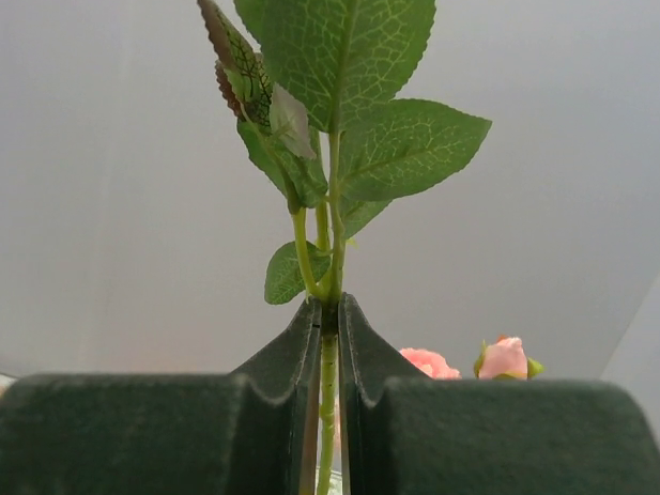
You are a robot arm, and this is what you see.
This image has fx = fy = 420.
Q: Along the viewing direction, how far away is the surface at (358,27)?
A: 8.7 centimeters.
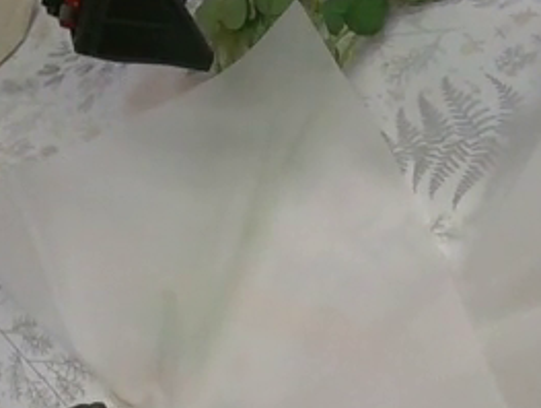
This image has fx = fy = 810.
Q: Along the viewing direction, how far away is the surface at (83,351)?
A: 60.1 centimeters.
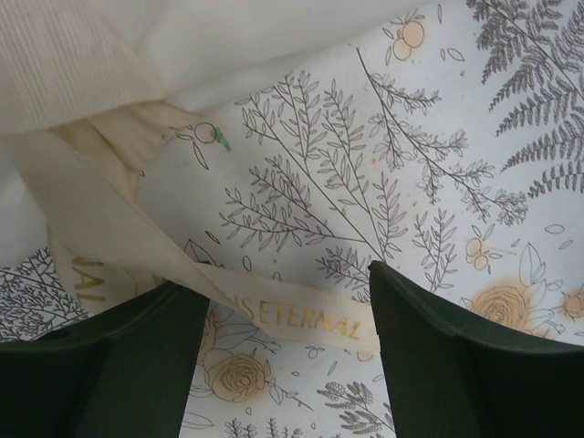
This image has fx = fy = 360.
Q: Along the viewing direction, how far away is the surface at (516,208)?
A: 18.0 centimeters.
